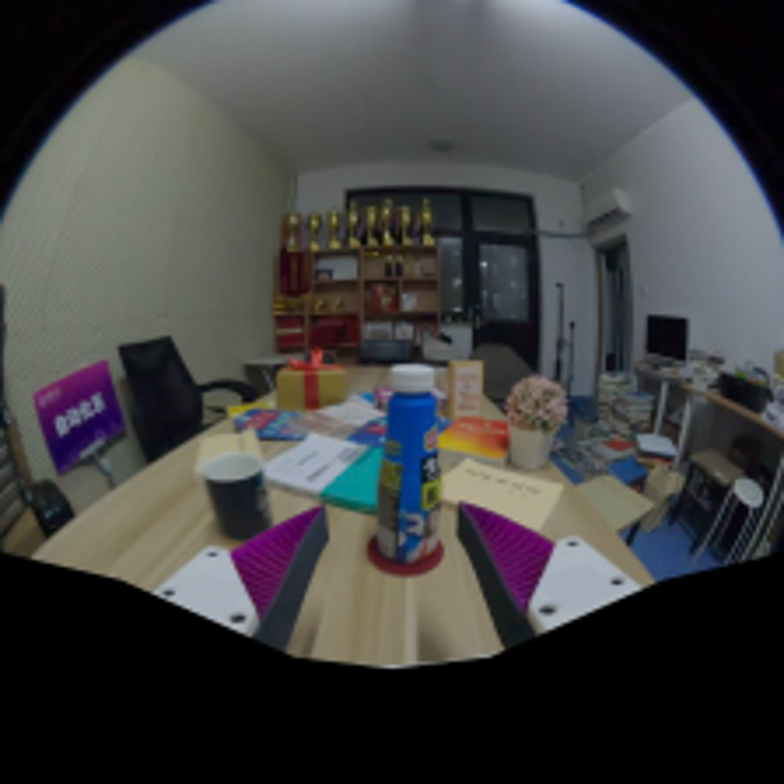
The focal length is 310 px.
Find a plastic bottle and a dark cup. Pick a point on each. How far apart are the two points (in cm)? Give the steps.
Plastic bottle: pixel (411, 484), depth ≈ 27.6 cm
Dark cup: pixel (246, 512), depth ≈ 29.5 cm
Gap across the image ≈ 18.8 cm
Depth gap = 29.5 - 27.6 = 1.9 cm
Total distance = sqrt(gap across the image^2 + depth gap^2) = sqrt(18.8^2 + 1.9^2) = 18.9 cm
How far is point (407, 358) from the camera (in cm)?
237.9
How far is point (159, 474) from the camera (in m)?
0.427
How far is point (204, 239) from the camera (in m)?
1.749
